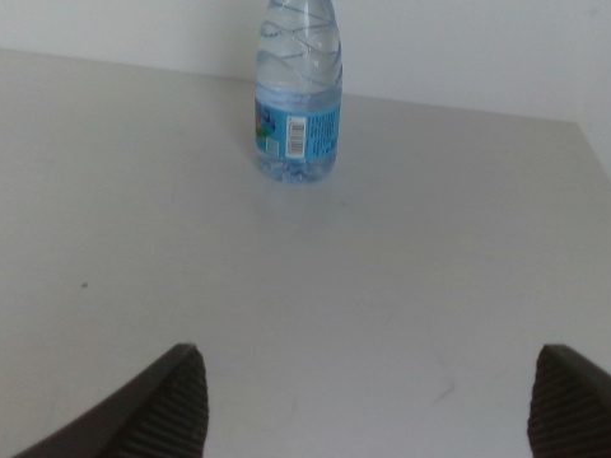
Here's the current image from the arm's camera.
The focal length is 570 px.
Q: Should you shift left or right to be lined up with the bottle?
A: left
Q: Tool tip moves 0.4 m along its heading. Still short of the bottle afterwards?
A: no
